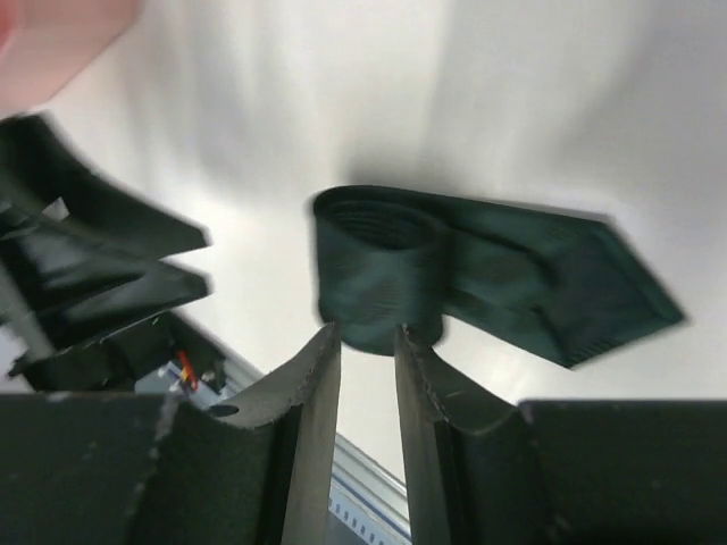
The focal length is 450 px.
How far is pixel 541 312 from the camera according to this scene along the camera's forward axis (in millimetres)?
232

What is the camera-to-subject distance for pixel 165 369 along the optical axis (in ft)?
1.743

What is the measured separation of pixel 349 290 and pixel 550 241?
107mm

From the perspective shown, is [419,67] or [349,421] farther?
[349,421]

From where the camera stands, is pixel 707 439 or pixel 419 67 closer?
pixel 707 439

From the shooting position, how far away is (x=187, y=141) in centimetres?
35.8

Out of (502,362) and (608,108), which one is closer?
(608,108)

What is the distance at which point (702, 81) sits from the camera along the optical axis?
0.159 m

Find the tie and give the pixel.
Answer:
(386, 267)

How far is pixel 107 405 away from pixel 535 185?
212mm

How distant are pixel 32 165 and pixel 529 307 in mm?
308

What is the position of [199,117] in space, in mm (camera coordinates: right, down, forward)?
(-129, -129, 337)

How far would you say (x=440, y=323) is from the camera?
250 millimetres

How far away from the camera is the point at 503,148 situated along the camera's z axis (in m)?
0.214

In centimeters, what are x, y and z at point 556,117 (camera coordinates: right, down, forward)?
(8.9, -7.5, 19.4)

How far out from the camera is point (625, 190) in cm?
19.0

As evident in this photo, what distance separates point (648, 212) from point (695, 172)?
0.024 metres

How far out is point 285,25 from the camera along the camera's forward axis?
0.843 ft
